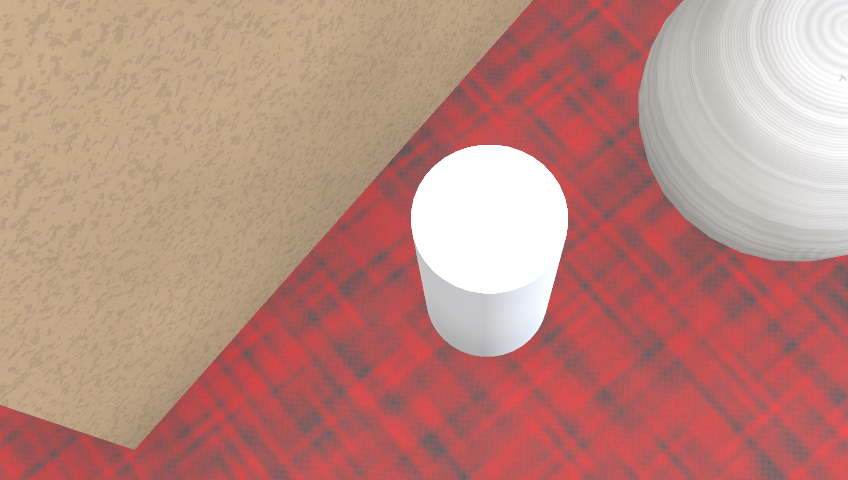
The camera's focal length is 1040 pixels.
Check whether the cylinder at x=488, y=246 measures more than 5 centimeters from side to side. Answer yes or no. no
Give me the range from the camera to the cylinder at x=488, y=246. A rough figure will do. The distance from the camera to the cylinder at x=488, y=246 is 20 centimeters.
